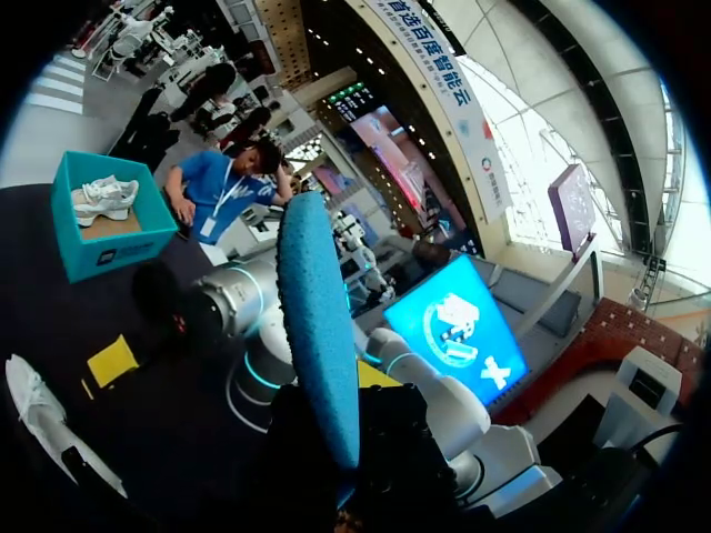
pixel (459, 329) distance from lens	135cm
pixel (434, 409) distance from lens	27cm
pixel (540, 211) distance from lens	408cm
